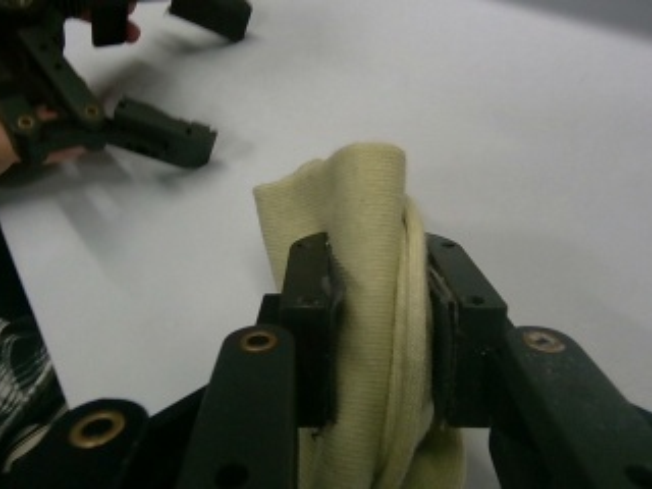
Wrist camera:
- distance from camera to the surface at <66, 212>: 222mm
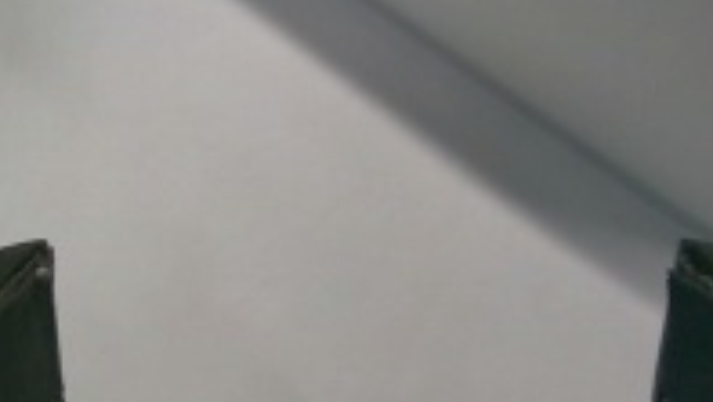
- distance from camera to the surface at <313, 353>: 171mm
